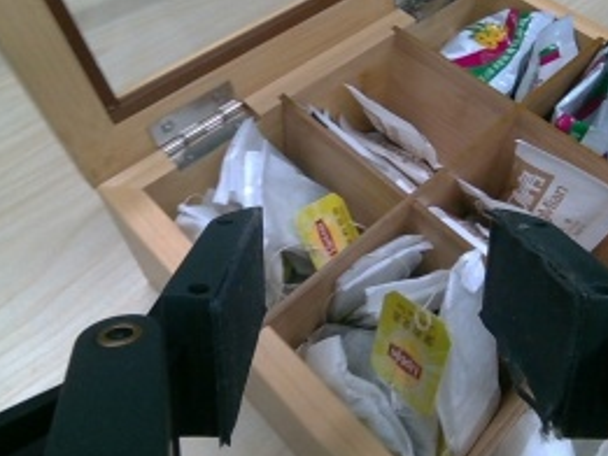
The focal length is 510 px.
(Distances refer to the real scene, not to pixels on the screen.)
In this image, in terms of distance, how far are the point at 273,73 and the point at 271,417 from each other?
0.454ft

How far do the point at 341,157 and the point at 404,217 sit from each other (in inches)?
1.42

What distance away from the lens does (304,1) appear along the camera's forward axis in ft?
0.71

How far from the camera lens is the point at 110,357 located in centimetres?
6.6

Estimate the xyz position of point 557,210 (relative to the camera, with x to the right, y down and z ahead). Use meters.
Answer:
(0.105, -0.007, 0.202)

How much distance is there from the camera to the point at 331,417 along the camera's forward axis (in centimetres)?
14.0

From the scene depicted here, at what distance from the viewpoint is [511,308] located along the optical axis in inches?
3.60

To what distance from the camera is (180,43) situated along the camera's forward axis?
0.34 metres

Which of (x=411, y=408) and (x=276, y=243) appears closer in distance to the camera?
(x=411, y=408)

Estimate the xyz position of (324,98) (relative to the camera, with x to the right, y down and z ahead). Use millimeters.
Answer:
(10, -58, 224)

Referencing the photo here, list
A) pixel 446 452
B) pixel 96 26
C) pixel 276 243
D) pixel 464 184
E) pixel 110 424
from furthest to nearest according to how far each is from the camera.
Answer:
pixel 96 26 → pixel 464 184 → pixel 276 243 → pixel 446 452 → pixel 110 424

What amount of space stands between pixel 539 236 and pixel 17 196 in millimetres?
268

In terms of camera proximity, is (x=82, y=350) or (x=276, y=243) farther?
(x=276, y=243)

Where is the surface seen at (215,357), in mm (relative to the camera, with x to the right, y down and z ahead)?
(-13, 19, 76)

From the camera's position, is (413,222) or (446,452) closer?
(446,452)

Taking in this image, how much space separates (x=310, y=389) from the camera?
0.14 meters

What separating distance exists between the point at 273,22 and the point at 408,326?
13.7 cm

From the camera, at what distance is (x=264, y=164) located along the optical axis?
0.19 m

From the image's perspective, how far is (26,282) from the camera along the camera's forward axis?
246 mm

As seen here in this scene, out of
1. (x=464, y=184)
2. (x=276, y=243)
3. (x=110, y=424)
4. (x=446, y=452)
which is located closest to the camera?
(x=110, y=424)

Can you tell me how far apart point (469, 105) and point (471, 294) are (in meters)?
0.11

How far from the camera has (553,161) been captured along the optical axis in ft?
0.63

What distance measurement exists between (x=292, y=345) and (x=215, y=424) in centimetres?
9.3
